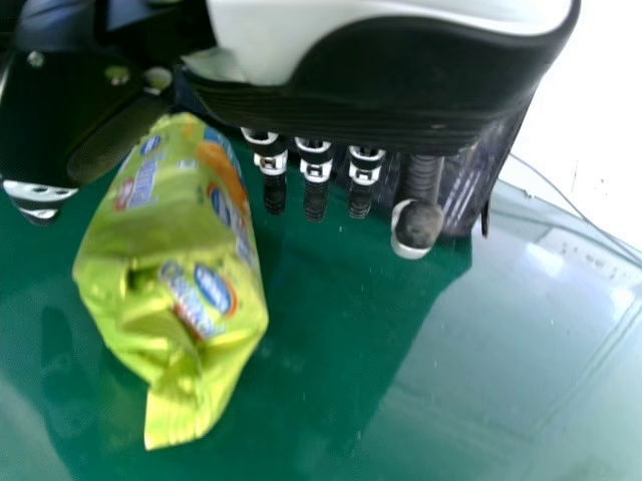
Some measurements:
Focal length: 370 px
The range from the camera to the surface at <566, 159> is 22.2 inches.
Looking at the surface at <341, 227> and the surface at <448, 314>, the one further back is the surface at <341, 227>.
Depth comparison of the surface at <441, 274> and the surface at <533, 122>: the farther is the surface at <533, 122>.
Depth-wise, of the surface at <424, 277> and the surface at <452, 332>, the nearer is the surface at <452, 332>.
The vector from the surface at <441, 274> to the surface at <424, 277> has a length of 0.6 inches.
